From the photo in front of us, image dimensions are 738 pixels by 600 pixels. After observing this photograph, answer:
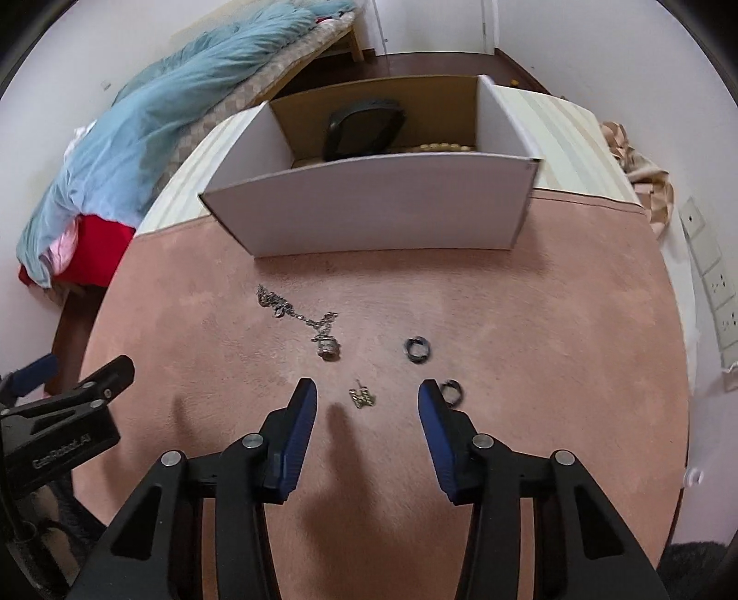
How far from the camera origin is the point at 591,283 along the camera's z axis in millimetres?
138

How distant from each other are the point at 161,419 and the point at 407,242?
21.1cm

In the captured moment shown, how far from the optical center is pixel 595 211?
15.8 centimetres

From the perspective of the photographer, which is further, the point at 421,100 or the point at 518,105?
the point at 518,105

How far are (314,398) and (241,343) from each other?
0.079 meters

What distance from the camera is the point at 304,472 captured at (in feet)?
0.424

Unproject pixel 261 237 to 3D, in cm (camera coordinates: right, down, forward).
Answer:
(-6.8, -5.0, 16.9)

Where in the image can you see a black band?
[364, 129]

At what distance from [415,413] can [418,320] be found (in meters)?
0.049

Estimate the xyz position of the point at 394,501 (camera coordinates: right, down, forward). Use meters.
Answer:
(0.013, 0.091, 0.116)

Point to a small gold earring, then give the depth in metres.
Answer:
(362, 398), 0.141 metres

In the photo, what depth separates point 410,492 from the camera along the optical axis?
0.116m

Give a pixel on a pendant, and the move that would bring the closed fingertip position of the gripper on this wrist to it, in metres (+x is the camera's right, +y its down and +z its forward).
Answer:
(304, 320), offset (-0.038, -0.033, 0.037)

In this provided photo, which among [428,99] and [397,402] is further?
[428,99]

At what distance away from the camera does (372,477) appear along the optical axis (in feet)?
0.404

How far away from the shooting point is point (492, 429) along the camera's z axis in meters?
0.121

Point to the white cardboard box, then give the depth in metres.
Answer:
[369,207], 0.140 metres

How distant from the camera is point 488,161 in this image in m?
0.103

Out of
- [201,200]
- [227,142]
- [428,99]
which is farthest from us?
[227,142]

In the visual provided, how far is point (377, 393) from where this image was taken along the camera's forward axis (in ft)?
0.461

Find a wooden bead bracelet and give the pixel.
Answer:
[445,147]

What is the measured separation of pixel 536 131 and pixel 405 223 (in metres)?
0.210
